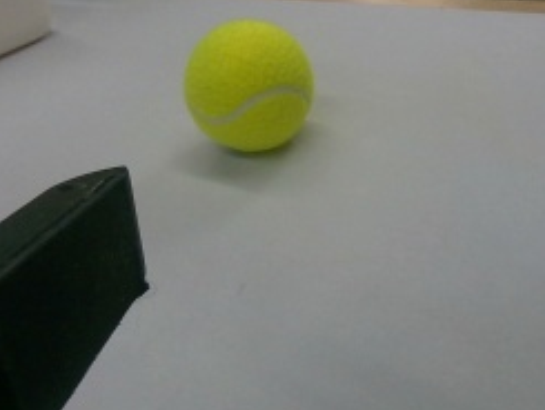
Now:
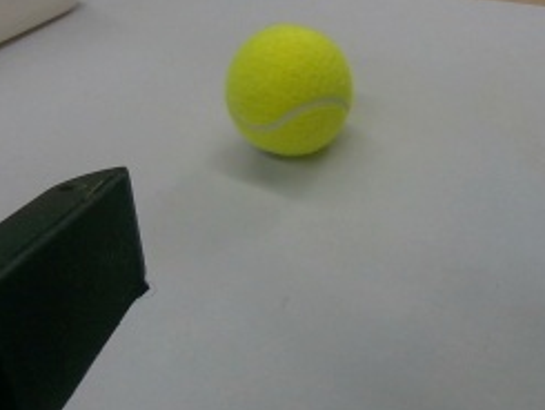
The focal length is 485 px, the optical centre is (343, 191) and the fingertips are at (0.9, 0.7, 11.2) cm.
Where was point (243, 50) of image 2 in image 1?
[200, 43]
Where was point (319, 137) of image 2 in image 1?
[279, 129]
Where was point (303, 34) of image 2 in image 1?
[259, 26]
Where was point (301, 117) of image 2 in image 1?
[258, 106]
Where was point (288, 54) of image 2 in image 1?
[243, 43]
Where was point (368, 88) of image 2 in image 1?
[336, 89]
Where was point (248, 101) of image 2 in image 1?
[204, 92]
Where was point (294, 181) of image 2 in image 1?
[257, 175]
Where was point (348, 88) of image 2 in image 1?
[307, 78]
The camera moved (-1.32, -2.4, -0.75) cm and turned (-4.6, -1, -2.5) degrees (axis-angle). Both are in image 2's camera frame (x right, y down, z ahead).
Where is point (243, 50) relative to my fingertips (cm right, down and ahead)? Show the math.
Match in image 1: (200, 43)
Lens distortion: small
With the camera's turn undone = (200, 43) rotated by (4.6, 1, 2.5) degrees = (213, -6)
Disparity in y = -6 - 50 = -56 px
Pixels from centre = -6 - 191 = -197 px
Depth = (focal length × move down - pixels from centre × move ahead) / disparity = (485 × (-2.4) - (-197) × (-0.75)) / (-56) = (-1164 - 147.75) / (-56) = -1311.75 / (-56) = 23.4 cm
Right of the camera = (x - centre x) × depth / focal length = (243 - 343) × 23.4 / 485 = -4.8 cm
Down from the camera = (y - centre y) × depth / focal length = (50 - 191) × 23.4 / 485 = -6.8 cm
Offset = (right, down, depth) - fingertips = (-4.8, -6.8, 23.4) - (0.9, 0.7, 11.2) = (-5.7, -7.5, 12.2) cm
Between the fingers? no
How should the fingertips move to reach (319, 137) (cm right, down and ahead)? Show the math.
Match in image 1: (279, 129)
Lens distortion: small
With the camera's turn undone = (279, 129) rotated by (4.6, 1, 2.5) degrees = (290, 87)
Disparity in y = 87 - 137 = -50 px
Pixels from centre = 87 - 191 = -104 px
Depth = (focal length × move down - pixels from centre × move ahead) / disparity = (485 × (-2.4) - (-104) × (-0.75)) / (-50) = (-1164 - 78) / (-50) = -1242 / (-50) = 24.8 cm
Right of the camera = (x - centre x) × depth / focal length = (319 - 343) × 24.8 / 485 = -1.2 cm
Down from the camera = (y - centre y) × depth / focal length = (137 - 191) × 24.8 / 485 = -2.8 cm
Offset = (right, down, depth) - fingertips = (-1.2, -2.8, 24.8) - (0.9, 0.7, 11.2) = (-2.1, -3.5, 13.6) cm
Between the fingers? no
